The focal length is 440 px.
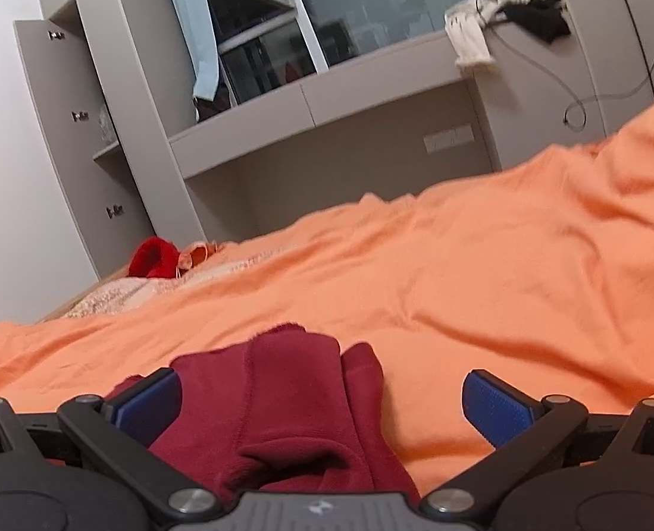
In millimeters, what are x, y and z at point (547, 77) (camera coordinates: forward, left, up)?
(1396, -827, 708)

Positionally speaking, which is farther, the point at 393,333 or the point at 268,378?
the point at 393,333

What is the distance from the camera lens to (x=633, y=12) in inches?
46.46

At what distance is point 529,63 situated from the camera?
1397 mm

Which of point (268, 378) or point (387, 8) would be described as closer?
point (268, 378)

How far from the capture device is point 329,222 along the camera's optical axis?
3.835 feet

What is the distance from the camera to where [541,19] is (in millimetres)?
1299

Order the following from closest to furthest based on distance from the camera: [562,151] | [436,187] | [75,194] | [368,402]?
[368,402] → [562,151] → [436,187] → [75,194]

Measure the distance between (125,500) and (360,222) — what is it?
1.073m

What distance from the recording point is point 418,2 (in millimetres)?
2146

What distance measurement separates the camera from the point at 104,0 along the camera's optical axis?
5.631ft

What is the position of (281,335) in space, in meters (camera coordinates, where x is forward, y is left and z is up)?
(0.295, 0.031, -0.048)

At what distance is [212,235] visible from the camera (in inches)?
82.10

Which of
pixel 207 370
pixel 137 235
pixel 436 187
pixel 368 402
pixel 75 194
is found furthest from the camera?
pixel 137 235

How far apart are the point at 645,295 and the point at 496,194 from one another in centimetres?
31.6

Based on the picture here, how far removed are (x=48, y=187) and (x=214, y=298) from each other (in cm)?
176.5

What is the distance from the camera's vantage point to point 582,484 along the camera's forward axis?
5.6cm

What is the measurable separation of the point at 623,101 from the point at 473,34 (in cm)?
64.7

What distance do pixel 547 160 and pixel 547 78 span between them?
1.220 meters

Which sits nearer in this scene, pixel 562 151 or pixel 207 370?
pixel 207 370

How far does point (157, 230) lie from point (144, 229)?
344 millimetres

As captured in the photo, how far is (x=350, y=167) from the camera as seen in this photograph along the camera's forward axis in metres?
2.262

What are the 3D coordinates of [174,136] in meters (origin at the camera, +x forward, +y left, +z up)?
(1.944, 0.727, 0.616)
